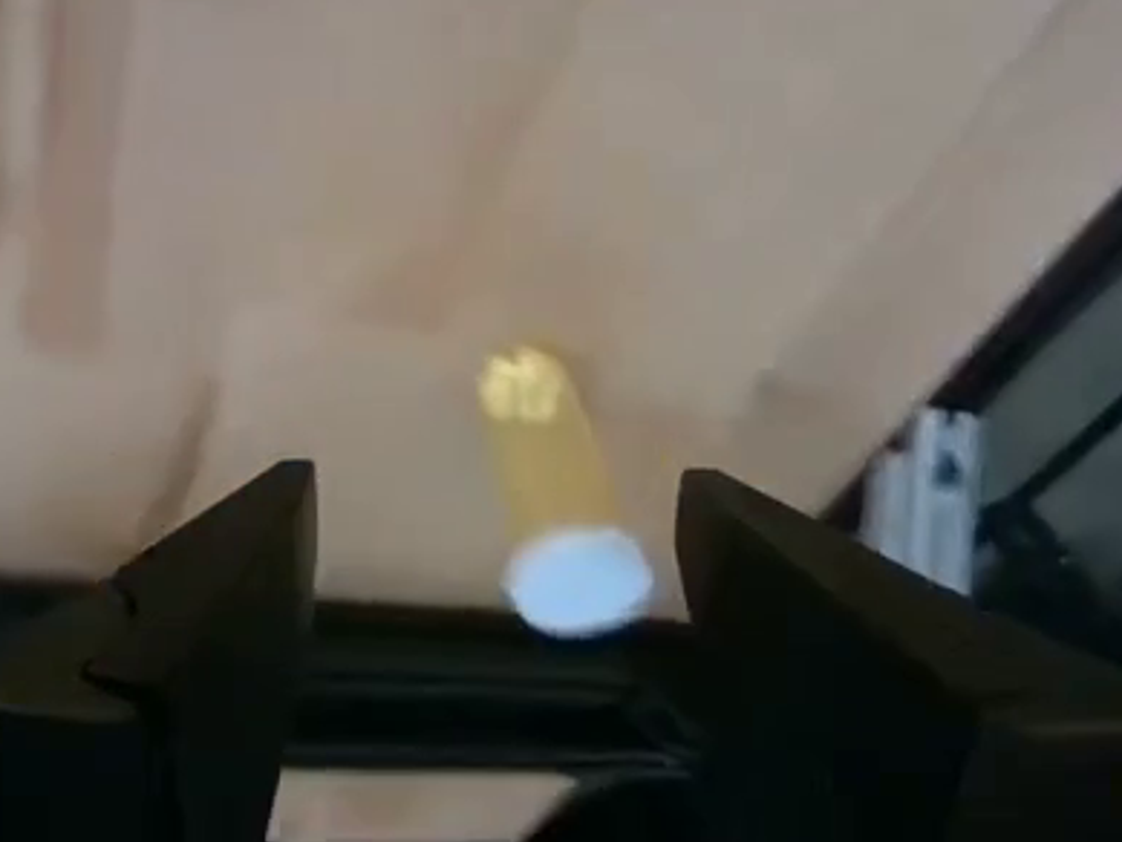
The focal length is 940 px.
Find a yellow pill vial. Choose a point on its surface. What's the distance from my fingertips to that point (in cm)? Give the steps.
Where the fingertips would meet: pixel (512, 518), depth ≈ 11.0 cm
Yellow pill vial: pixel (581, 578), depth ≈ 18.3 cm
Ahead = object depth - fingertip depth = 18.3 - 11.0 = 7.3 cm
Right of the fingertips ≈ 2.0 cm
Down from the fingertips ≈ 2.5 cm
Straight-line distance = √(ahead² + right² + down²) = √(7.3² + 2.0² + 2.5²) = 8.0 cm
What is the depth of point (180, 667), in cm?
6.3
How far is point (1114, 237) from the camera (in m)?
0.227
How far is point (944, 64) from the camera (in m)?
0.188
